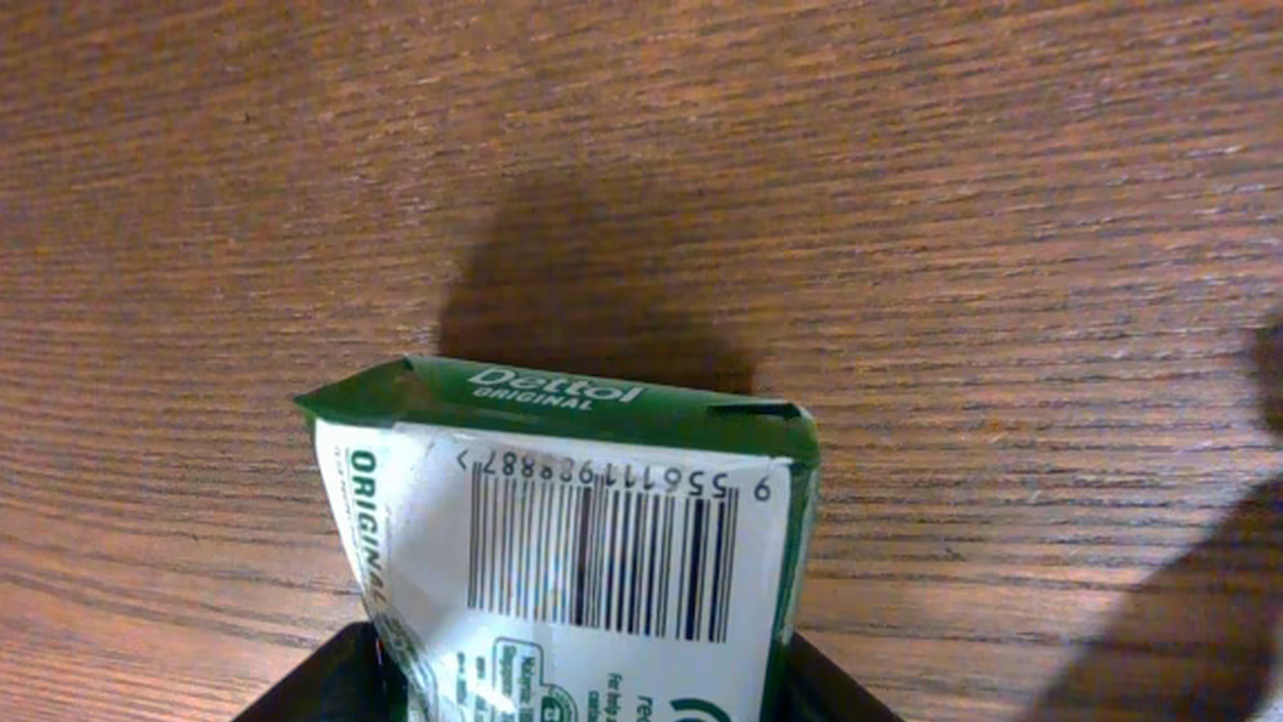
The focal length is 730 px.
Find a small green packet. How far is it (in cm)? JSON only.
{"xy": [573, 511], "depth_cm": 6.6}
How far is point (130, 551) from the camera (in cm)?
13.9
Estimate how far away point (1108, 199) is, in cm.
7.2
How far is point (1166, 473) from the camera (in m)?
0.076
